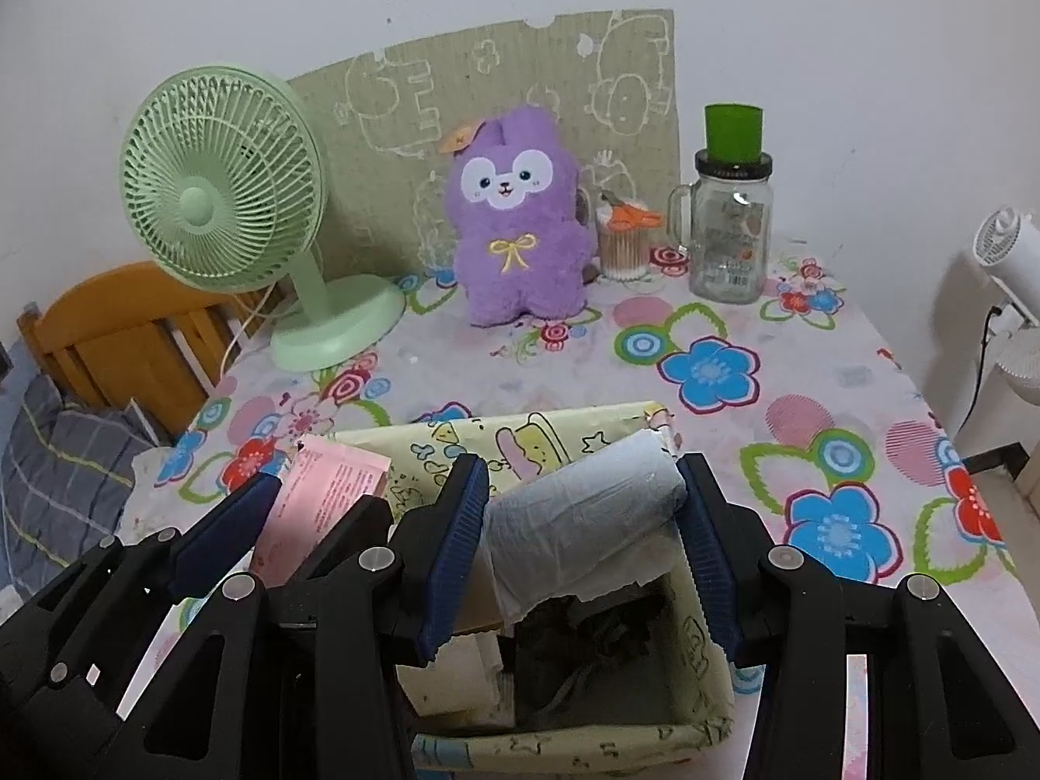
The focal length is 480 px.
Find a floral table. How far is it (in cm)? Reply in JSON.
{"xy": [818, 389], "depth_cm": 34.3}
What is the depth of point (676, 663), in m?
0.156
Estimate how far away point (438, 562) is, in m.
0.077
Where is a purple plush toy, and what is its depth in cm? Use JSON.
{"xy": [515, 230], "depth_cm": 42.5}
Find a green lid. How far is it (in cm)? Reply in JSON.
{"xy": [735, 134], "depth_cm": 36.1}
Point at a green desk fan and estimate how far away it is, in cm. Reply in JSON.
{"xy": [227, 187], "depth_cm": 28.3}
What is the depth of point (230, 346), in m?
0.583
